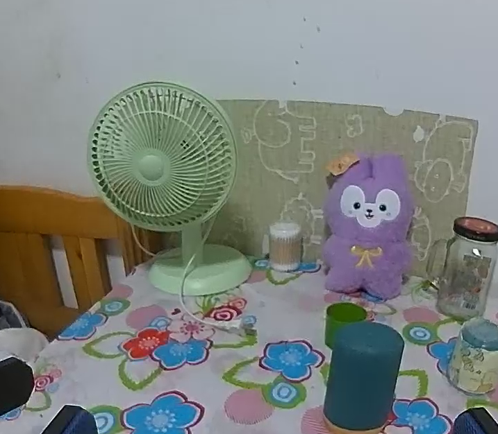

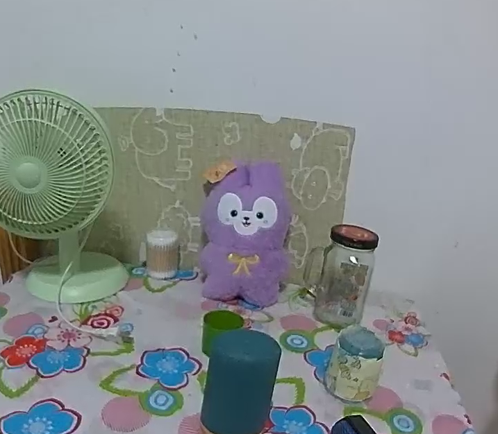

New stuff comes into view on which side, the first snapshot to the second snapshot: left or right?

right

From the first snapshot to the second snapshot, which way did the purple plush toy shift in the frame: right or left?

left

